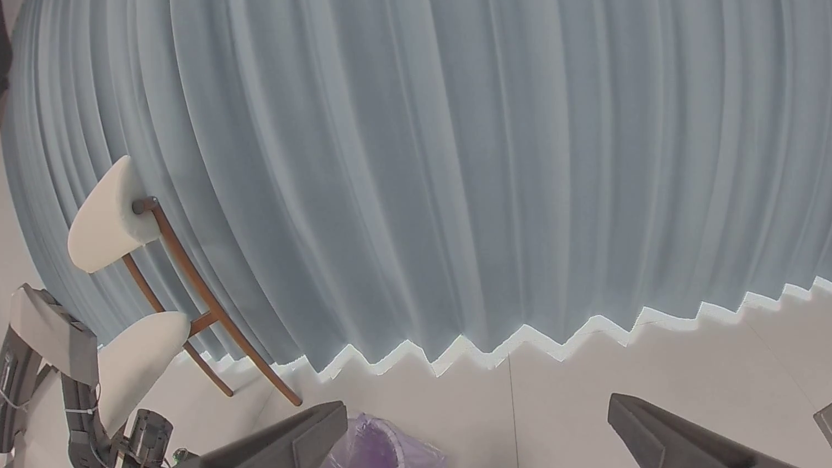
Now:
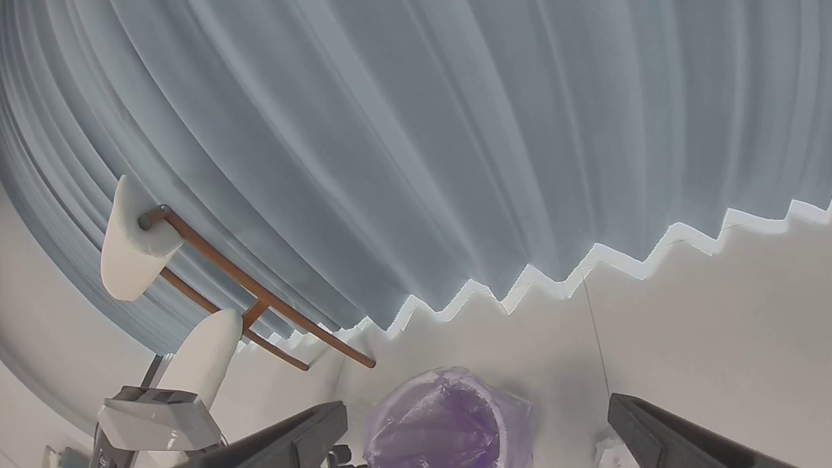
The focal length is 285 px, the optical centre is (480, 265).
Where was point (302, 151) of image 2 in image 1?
[288, 192]
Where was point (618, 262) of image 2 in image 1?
[541, 343]
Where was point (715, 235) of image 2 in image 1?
[629, 328]
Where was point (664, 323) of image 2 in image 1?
[575, 400]
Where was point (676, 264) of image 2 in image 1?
[593, 351]
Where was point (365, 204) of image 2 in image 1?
[329, 252]
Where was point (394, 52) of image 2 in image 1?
[385, 136]
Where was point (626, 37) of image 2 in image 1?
[563, 162]
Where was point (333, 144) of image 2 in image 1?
[316, 194]
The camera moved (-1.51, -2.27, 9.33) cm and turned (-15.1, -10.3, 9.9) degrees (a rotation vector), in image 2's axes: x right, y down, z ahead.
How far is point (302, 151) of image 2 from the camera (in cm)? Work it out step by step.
In image 1: (288, 192)
Lens distortion: too large to triangulate
Estimated depth ≈ 47.2 cm
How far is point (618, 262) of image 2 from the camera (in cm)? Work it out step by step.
In image 1: (541, 343)
Lens distortion: too large to triangulate
Estimated depth ≈ 70.3 cm
